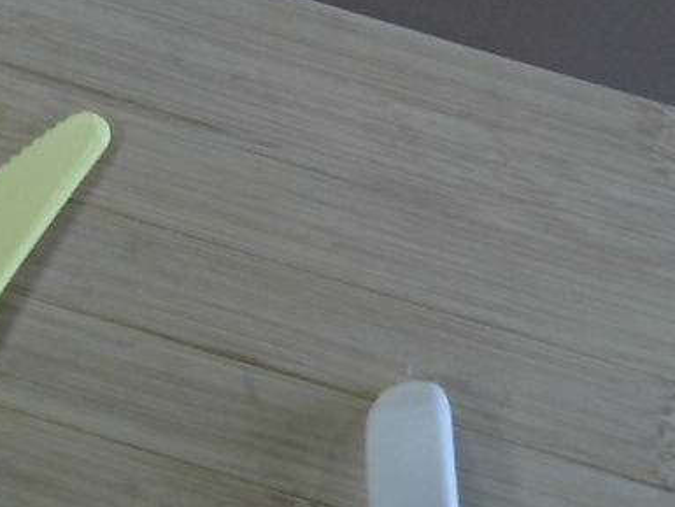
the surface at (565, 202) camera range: 184 mm.
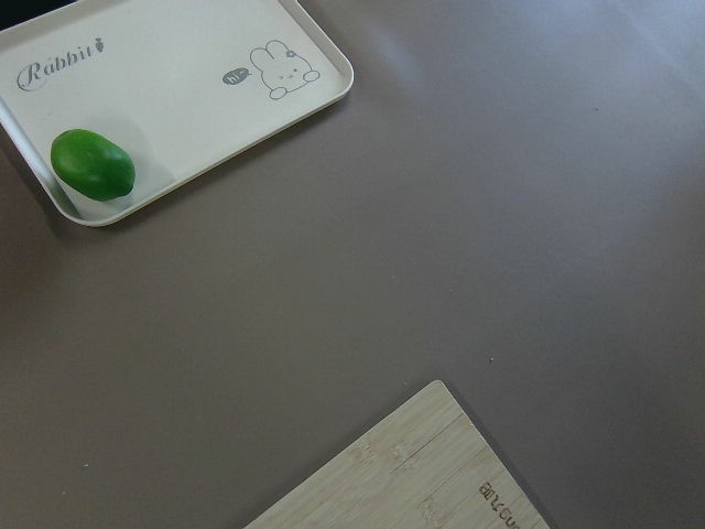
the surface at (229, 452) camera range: 395 mm.
